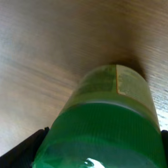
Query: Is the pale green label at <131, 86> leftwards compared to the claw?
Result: No
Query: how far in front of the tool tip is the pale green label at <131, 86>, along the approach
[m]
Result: 0.017
